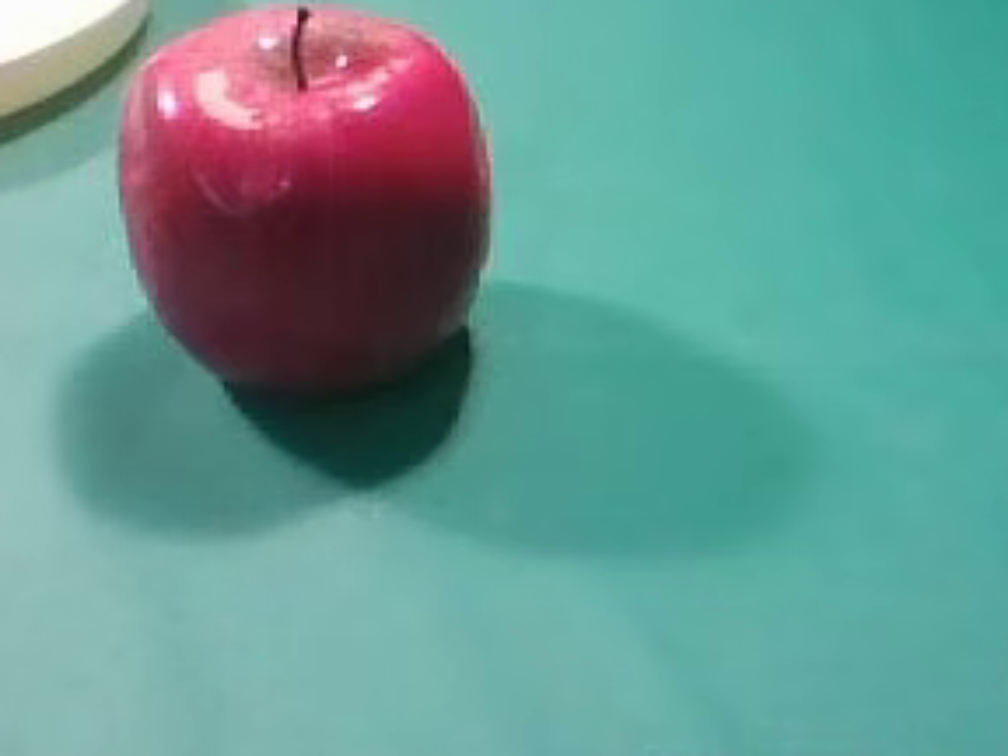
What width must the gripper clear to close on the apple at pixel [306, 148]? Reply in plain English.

The width of the apple at pixel [306, 148] is 7.1 cm.

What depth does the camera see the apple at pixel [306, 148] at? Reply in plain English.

Relative to the camera, the apple at pixel [306, 148] sits at a depth of 33.0 cm.

